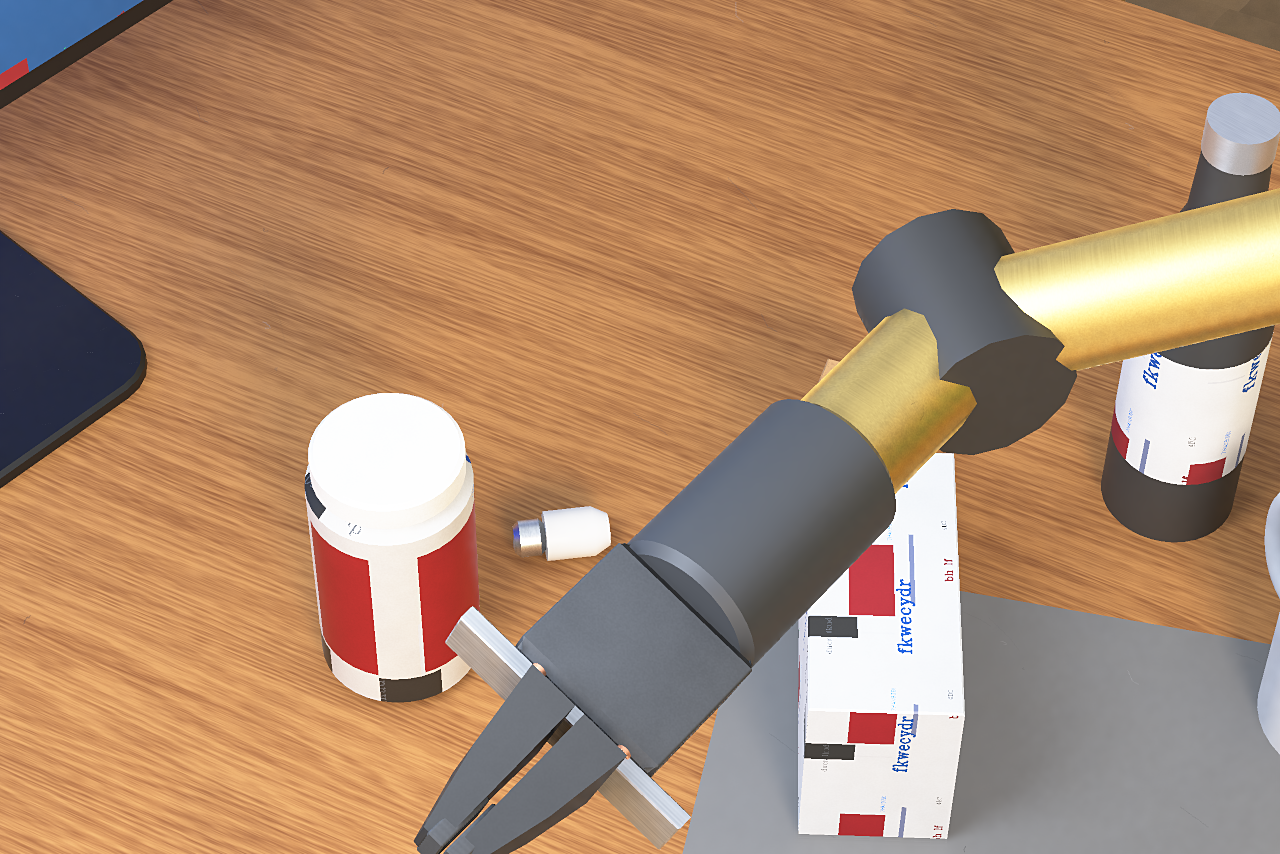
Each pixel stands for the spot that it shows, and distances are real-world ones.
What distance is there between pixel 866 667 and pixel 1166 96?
0.473 metres

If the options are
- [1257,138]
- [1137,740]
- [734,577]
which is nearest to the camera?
[734,577]

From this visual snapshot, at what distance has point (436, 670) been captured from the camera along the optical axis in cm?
133.2

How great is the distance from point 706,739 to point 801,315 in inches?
9.92

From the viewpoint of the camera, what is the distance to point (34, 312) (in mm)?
1484

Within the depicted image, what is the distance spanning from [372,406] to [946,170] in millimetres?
403

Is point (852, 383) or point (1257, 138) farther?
point (1257, 138)

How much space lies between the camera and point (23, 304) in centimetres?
148.8

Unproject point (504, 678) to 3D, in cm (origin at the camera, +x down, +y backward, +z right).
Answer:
(7.3, -91.8, -3.9)

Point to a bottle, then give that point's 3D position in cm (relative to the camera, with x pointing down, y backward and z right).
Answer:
[1196, 386], at (-1.7, -133.2, 23.5)

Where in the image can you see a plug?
(563,534)

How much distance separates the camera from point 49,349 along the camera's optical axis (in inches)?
57.82

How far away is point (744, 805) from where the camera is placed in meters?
1.315

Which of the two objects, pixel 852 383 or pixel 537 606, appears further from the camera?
pixel 537 606

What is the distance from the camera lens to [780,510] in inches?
37.00

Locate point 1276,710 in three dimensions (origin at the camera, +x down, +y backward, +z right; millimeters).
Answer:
(119, -1323, 267)

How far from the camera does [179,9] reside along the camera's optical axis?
1.641 metres

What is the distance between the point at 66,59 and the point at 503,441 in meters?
0.263

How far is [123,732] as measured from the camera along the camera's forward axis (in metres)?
1.337
